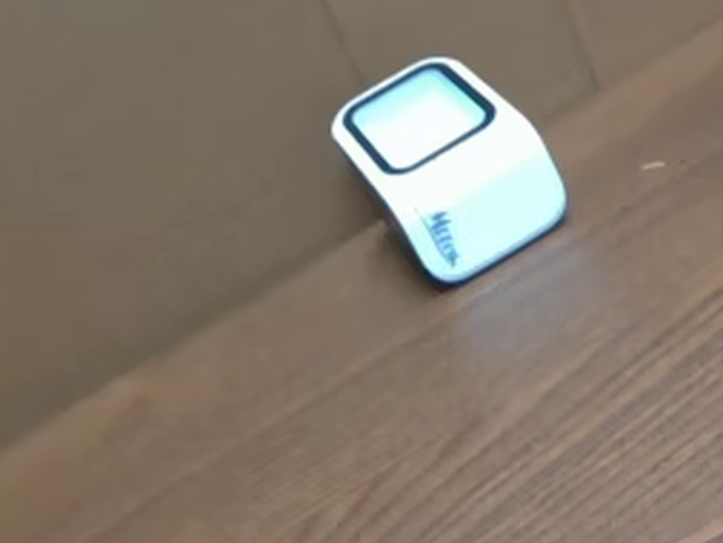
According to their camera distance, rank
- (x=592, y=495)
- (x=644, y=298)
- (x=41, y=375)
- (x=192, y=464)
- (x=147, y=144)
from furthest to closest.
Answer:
(x=41, y=375) > (x=147, y=144) > (x=192, y=464) > (x=644, y=298) > (x=592, y=495)

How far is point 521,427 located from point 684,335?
7.8 centimetres

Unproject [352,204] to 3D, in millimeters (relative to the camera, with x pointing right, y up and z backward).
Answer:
(-6, 46, -647)

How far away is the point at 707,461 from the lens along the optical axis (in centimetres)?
32.9

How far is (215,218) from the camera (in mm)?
629

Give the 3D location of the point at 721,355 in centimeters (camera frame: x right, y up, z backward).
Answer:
(14.3, -3.4, -37.1)

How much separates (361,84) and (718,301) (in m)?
0.30

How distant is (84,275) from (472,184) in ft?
0.92

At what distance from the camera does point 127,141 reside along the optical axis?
1.961 ft

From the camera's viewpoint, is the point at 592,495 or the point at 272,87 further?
the point at 272,87

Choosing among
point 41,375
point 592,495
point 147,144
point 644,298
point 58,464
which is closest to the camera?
point 592,495

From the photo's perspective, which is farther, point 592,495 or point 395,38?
point 395,38

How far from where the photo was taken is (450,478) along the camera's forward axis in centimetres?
38.4

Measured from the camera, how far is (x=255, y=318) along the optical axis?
1.982 ft

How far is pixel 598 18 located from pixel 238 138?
259 mm

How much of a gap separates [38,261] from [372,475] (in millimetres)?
313

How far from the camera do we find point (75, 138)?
590 millimetres

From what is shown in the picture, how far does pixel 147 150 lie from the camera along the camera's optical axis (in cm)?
60.3

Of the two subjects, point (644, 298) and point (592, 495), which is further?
point (644, 298)

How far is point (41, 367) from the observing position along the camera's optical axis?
639 mm

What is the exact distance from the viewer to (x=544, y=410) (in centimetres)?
39.4

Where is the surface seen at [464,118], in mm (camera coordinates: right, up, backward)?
(57, 85, -524)
